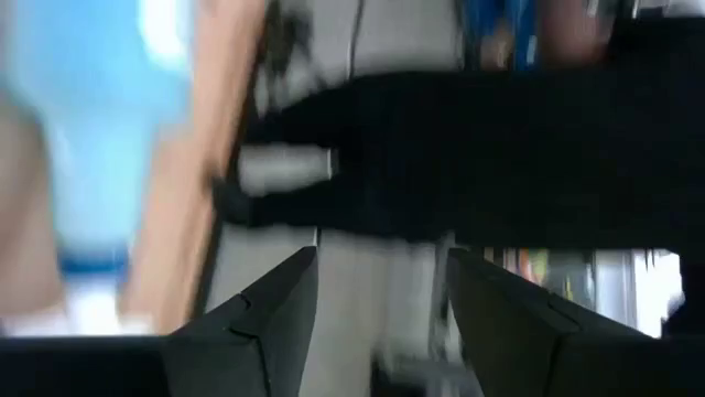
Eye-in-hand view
How far from the camera would you say the point at (219, 114) is?
(A) 32.6 centimeters (B) 129.5 centimeters (C) 65.0 centimeters
Answer: A
How far from the camera would you say the point at (137, 46) is?
(A) 16.9 centimeters (B) 46.8 centimeters (C) 28.2 centimeters
Answer: A
How far from the camera would you say the point at (310, 279) is?
(A) 8.6 centimeters (B) 4.7 centimeters
Answer: A
